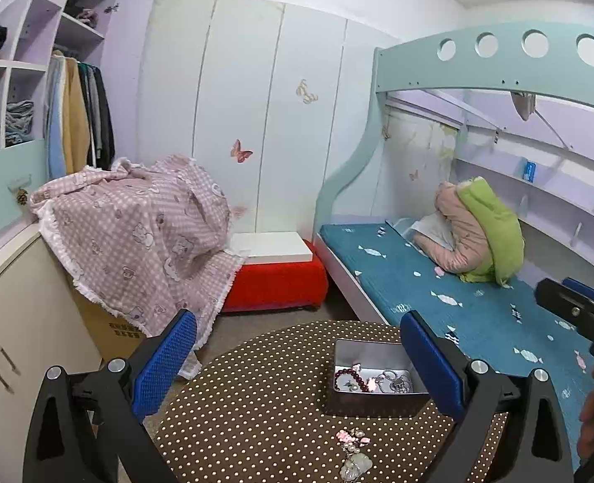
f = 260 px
[request] Estimate the camera's range to the spot at column 454, row 158.
A) 67.0 in
B) 42.1 in
C) 106.9 in
D) 26.4 in
[reply] A)
[request] Give me the range from the camera to the spot at column 276, row 429.
A) 10.3 in
B) 6.4 in
[reply] A)
[request] In this picture, how far from the camera is the spot at column 356, row 364?
A) 6.6 in
B) 14.2 in
[reply] B)
[request] Guess how far the spot at column 295, row 293 is from the lens.
A) 113.6 in
B) 55.3 in
[reply] B)
[request] Let me check the distance from the spot at column 356, row 364 to the spot at column 454, row 158.
A) 77.9 in
B) 42.7 in
C) 142.3 in
D) 259.9 in
[reply] A)
[request] Checking: how far is the spot at column 223, row 236 from my camera right now?
A) 157.1 in
B) 25.7 in
C) 47.0 in
D) 85.9 in
[reply] C)
[request] i need the depth for the spot at column 145, row 119
A) 42.8 in
B) 64.7 in
[reply] A)
